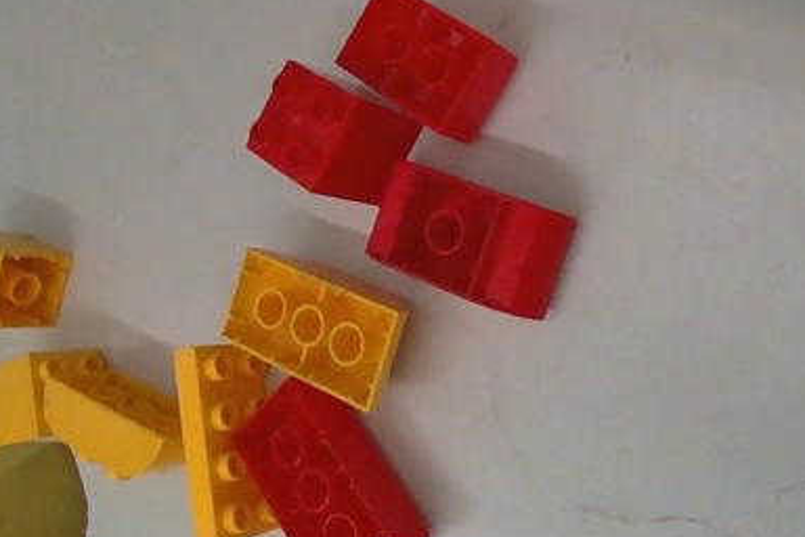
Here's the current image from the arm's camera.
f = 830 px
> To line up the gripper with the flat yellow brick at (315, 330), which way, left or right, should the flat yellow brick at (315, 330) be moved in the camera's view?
right
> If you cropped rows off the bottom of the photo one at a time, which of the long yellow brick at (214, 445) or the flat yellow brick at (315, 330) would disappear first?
the long yellow brick
